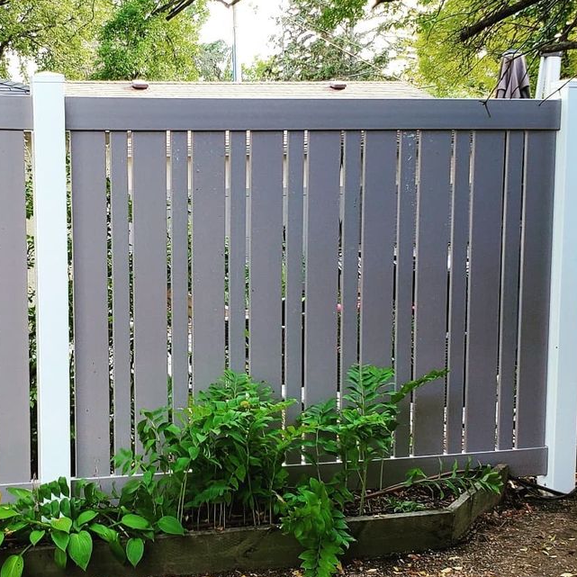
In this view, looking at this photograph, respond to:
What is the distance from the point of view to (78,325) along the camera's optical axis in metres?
2.60

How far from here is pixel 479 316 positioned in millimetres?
2970

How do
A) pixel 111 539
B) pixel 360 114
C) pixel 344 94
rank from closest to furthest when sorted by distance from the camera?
pixel 111 539, pixel 360 114, pixel 344 94

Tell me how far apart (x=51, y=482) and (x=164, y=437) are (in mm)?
451

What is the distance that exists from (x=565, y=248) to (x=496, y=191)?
39 cm

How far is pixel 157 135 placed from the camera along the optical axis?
2587mm

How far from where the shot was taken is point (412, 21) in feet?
31.1

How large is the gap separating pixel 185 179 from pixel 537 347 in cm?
169

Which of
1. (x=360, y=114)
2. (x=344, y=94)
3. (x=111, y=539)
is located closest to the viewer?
(x=111, y=539)

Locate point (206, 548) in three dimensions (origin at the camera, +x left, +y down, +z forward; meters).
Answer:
(0.28, 0.90, 2.39)

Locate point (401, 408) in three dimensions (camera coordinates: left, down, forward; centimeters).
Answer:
(-48, 51, 291)

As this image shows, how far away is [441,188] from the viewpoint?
113 inches

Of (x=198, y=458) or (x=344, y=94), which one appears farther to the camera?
(x=344, y=94)

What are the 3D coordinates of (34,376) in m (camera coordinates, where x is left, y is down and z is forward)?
(1.04, 0.36, 2.82)

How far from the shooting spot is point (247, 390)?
261 centimetres

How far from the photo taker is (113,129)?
2.55m

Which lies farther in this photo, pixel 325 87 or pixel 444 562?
pixel 325 87

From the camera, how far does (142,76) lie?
18179 millimetres

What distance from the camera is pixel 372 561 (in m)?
2.51

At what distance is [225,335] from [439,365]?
926 mm

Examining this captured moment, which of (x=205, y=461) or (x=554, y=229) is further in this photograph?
(x=554, y=229)

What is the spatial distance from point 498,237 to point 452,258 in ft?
0.74

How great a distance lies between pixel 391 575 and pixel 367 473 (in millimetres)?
512
